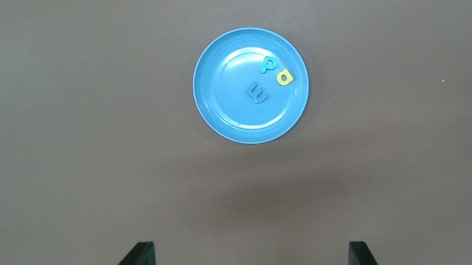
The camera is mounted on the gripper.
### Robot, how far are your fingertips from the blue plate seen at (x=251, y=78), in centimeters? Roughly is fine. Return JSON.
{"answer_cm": 44}

